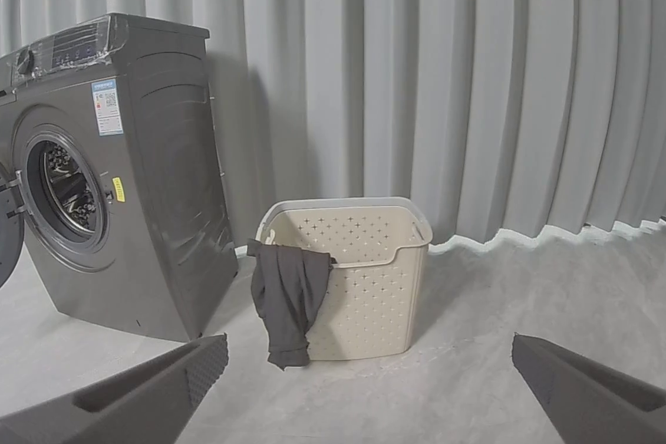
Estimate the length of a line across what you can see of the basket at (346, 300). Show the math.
Actual size ≈ 41.9 cm
Edges: (343, 199), (349, 359)
Size in pixels = √((349 - 343)² + (359 - 199)²) = 160 px
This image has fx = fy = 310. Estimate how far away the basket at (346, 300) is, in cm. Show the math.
Depth = focal length × actual size / size in pixels = 310 × 41.9 / 160 = 81.2 cm
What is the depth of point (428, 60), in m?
1.01
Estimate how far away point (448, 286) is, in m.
1.00
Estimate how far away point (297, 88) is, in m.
1.05
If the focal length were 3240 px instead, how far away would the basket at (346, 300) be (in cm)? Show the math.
Depth = focal length × actual size / size in pixels = 3240 × 41.9 / 160 = 848.5 cm
